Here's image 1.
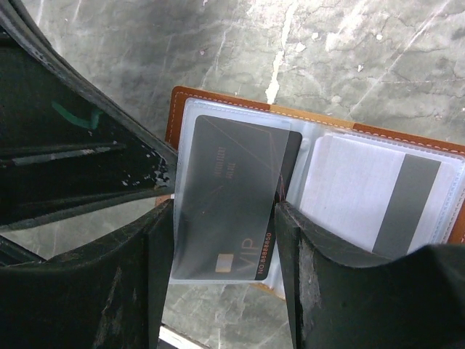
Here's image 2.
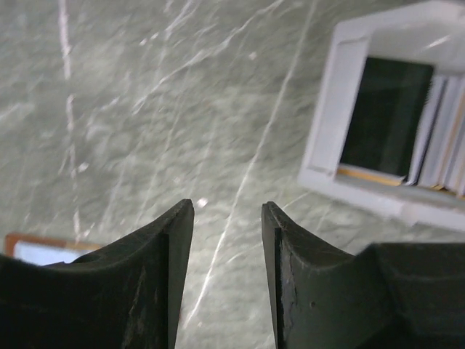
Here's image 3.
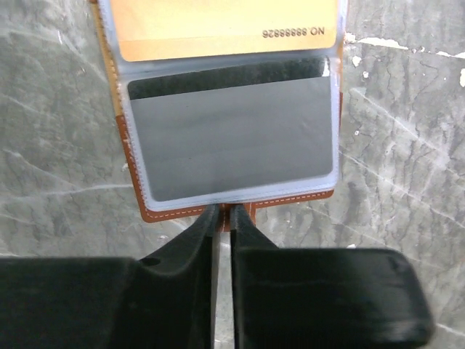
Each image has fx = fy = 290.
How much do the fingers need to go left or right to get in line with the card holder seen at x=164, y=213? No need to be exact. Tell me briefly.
Approximately 0.03 metres left.
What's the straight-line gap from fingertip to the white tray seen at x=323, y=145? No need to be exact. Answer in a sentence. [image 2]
I estimate 0.09 metres.
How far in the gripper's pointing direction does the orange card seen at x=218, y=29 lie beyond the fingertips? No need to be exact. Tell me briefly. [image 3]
Around 0.03 metres to go.
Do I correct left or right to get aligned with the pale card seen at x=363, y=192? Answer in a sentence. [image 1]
That's right.
